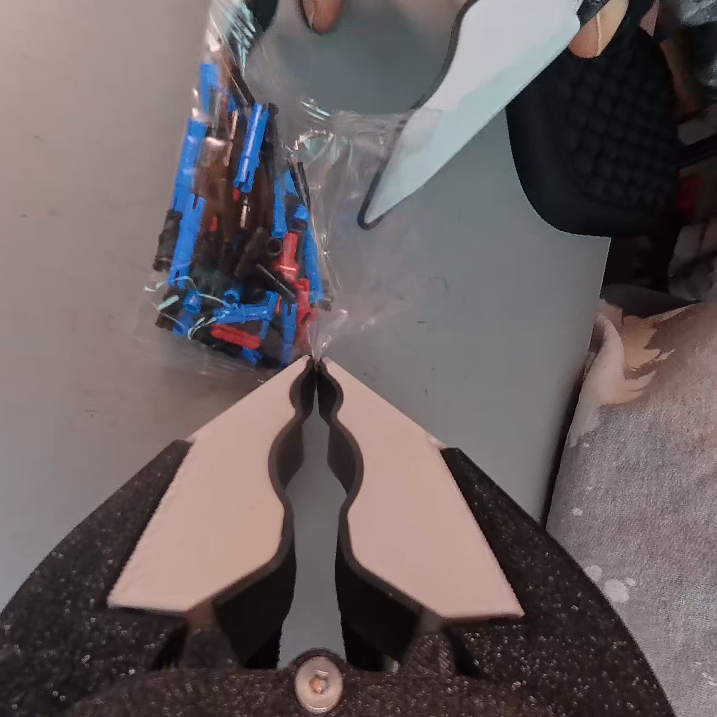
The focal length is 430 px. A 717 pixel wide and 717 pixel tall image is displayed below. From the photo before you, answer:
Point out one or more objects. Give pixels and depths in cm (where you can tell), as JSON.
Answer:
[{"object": "black chair", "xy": [609, 144], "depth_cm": 27.1}, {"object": "clear plastic bag", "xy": [237, 239]}]

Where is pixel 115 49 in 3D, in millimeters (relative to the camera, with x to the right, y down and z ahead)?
(-71, -87, 128)

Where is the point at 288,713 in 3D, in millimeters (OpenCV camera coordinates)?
(-8, 41, 44)

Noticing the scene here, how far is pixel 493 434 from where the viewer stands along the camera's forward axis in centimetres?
21.9

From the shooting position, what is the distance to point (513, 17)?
114mm

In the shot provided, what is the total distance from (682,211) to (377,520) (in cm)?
135.1

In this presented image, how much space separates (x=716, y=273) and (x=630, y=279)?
27.3 centimetres

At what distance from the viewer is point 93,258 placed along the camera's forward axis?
0.116 m

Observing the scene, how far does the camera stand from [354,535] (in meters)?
0.072

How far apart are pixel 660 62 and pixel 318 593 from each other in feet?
1.269

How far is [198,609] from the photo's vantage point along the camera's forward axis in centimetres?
5.7

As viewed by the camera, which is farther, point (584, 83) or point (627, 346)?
point (627, 346)

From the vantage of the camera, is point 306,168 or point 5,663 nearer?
point 5,663

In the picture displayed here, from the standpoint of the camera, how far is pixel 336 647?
14.8 cm

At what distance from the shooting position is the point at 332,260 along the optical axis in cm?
16.8

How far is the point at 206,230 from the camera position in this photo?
116 mm

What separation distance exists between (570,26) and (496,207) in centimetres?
12.4

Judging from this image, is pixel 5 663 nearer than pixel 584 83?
Yes
